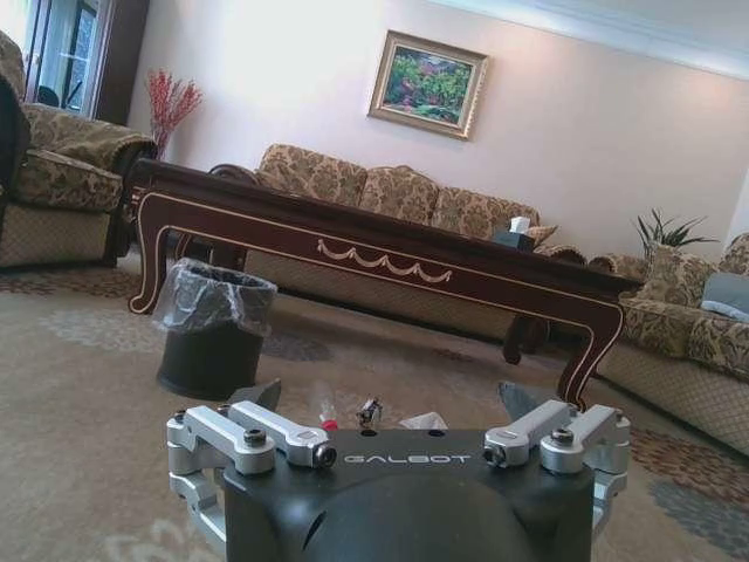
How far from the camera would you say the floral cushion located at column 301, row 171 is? Relative to the camera, the floral cushion located at column 301, row 171 sits at a depth of 319.1 cm.
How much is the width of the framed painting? The estimated width of the framed painting is 77.5 cm.
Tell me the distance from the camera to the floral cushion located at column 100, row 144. From the lens, the floral cushion located at column 100, row 144 is about 198.4 cm away.
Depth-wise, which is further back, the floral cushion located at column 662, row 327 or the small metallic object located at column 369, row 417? Between the floral cushion located at column 662, row 327 and the small metallic object located at column 369, row 417, the greater distance from the camera belongs to the floral cushion.
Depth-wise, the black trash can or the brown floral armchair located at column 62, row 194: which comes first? Looking at the black trash can and the brown floral armchair located at column 62, row 194, the camera sits closer to the black trash can.
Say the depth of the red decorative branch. The red decorative branch has a depth from the camera of 334.5 cm.
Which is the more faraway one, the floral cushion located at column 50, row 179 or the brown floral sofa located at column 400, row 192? Of the two, the floral cushion located at column 50, row 179 and the brown floral sofa located at column 400, row 192, the farther is the brown floral sofa.
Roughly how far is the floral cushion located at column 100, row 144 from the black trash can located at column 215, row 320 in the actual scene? The Euclidean distance from the floral cushion located at column 100, row 144 to the black trash can located at column 215, row 320 measures 150.0 cm.
